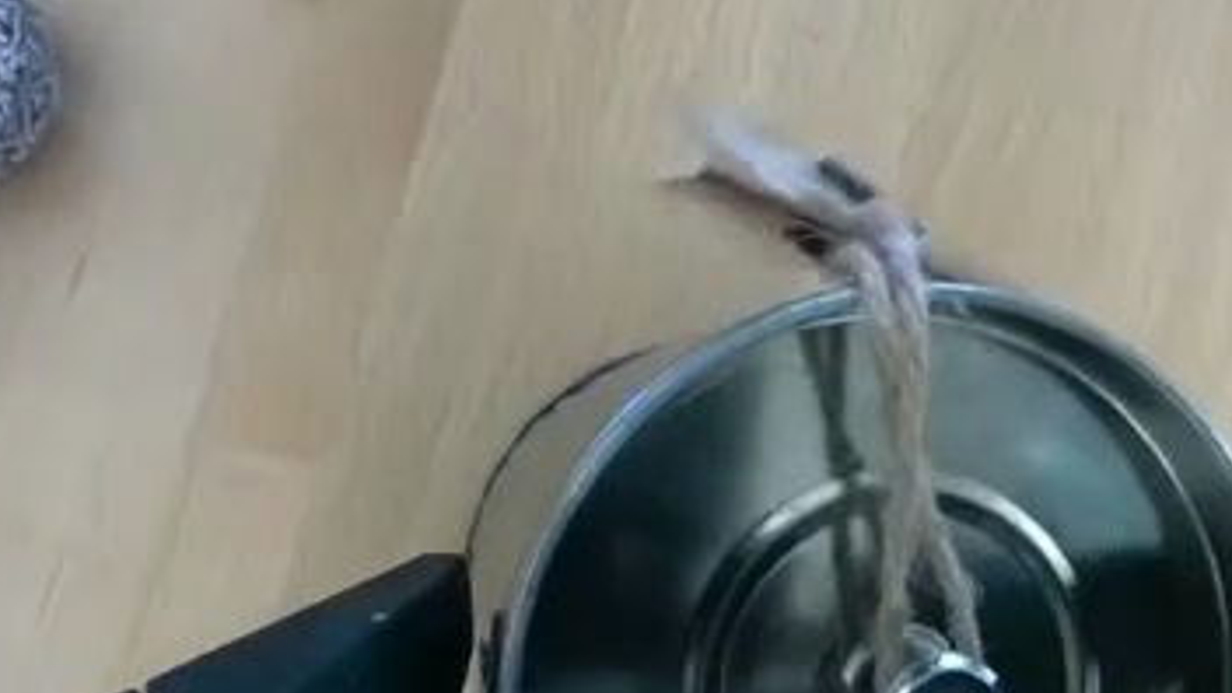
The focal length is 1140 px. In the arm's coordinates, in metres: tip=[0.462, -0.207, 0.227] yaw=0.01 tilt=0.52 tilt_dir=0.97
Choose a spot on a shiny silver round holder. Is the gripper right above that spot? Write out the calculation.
Shiny silver round holder: at (890, 684)
Spot straight below the gripper: (878, 607)
Gap right in the picture: about -0.001 m
Gap up in the picture: about -0.006 m
Picture right, in the arm's axes = (cos(yaw), sin(yaw)) = (cos(0.01), sin(0.01)) = (1.000, 0.010)
Picture up, in the arm's axes = (-sin(yaw), cos(yaw)) = (-0.010, 1.000)
Move = gap right * picture right + gap up * picture up = -0.001 * (1.000, 0.010) + (-0.006) * (-0.010, 1.000) = (-0.001, -0.006) m
Target = tip + move = (0.462, -0.207) + (-0.001, -0.006) = (0.461, -0.213) m
Length of the move = sqrt((-0.001)^2 + (-0.006)^2) = 0.006 m
Lined up (within 0.02 m)? 0.006 < 0.02, so yes
